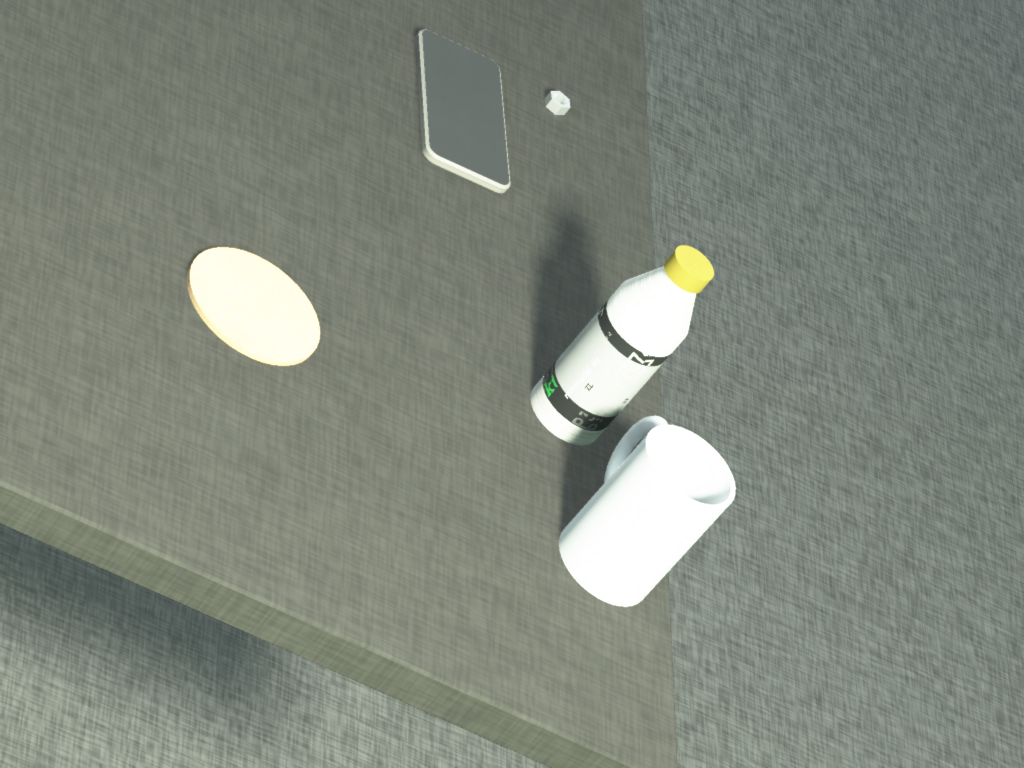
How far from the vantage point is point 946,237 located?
4.553 m

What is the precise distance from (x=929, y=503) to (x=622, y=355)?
158.3 centimetres

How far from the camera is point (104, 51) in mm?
2675

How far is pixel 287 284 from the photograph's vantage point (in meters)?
2.609

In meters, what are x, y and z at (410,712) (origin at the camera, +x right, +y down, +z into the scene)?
(-0.087, 0.281, 3.476)

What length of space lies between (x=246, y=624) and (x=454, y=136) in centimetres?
54.1

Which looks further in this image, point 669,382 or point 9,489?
point 669,382

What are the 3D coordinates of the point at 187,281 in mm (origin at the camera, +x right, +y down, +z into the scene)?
(-205, -65, 2557)

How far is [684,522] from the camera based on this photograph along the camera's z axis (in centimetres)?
253.7

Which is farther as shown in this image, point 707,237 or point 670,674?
point 707,237

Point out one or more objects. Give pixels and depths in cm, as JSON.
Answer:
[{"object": "nut", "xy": [557, 102], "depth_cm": 293.6}, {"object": "mug", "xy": [646, 511], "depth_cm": 253.7}]

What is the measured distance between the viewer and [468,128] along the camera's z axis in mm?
2846

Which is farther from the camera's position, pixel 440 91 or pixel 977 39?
pixel 977 39

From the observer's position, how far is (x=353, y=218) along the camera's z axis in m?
2.708

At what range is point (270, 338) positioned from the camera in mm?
2561

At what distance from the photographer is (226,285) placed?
2572 millimetres

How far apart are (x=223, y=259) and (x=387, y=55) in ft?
1.087

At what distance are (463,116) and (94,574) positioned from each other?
692 millimetres
